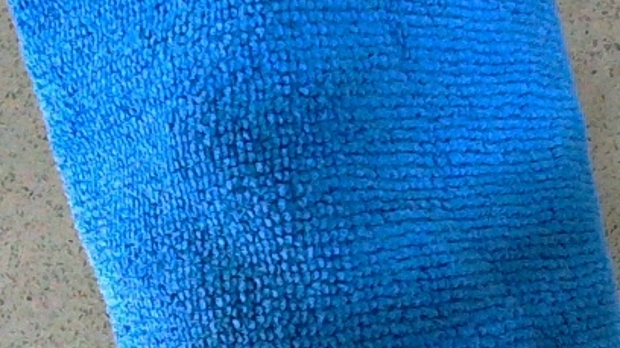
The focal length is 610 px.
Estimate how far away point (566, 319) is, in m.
0.10
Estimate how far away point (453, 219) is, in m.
0.10
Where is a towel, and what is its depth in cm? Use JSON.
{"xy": [342, 193], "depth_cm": 9.1}
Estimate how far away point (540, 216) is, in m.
0.11
